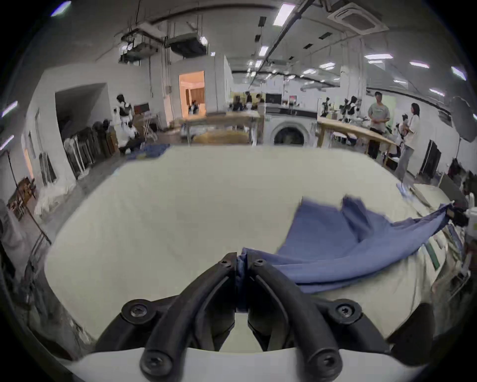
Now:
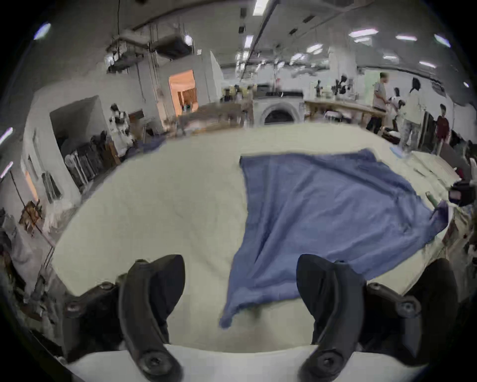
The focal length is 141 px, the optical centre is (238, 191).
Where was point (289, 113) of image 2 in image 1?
[300, 131]
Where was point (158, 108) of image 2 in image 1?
[165, 104]
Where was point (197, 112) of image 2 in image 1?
[205, 119]
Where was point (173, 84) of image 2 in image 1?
[182, 82]
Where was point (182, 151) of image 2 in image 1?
[188, 166]
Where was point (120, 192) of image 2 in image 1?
[117, 208]
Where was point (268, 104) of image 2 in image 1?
[280, 121]
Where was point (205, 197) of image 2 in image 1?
[216, 242]
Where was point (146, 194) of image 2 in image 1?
[148, 222]
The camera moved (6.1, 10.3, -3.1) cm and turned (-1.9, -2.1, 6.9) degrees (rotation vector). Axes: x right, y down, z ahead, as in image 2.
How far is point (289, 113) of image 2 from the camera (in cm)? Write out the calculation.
In image 1: (300, 131)
Lens distortion: too large to triangulate
Estimated depth: about 133.1 cm
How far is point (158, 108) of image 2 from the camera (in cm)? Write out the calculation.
In image 1: (165, 104)
Lens distortion: too large to triangulate
Estimated depth: about 450.1 cm
